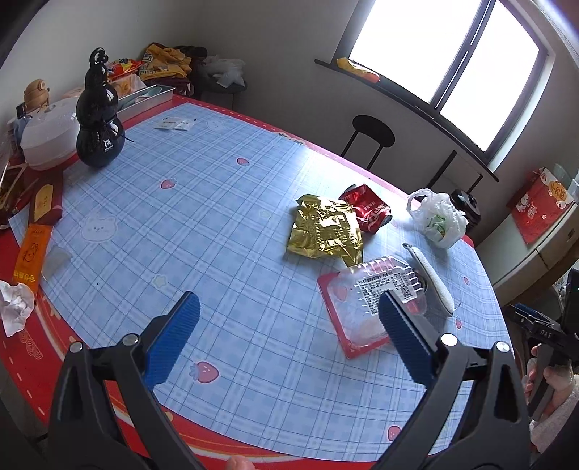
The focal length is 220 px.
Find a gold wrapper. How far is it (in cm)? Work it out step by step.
Pixel: (326, 227)
Edge pixels: (294, 222), (361, 237)
Size in the image = √((361 - 294)² + (237 - 222)²) = 69 px
Physical size ≈ 11.1 cm
Distance from the camera = focal length · physical size / size in the image = 220 · 11.1 / 69 = 35.4 cm
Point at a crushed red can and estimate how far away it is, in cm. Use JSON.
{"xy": [372, 213], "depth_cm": 38.8}
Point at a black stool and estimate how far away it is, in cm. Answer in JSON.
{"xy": [371, 126], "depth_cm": 101.6}
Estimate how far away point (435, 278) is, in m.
0.325
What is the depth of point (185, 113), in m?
0.502
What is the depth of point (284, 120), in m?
1.220
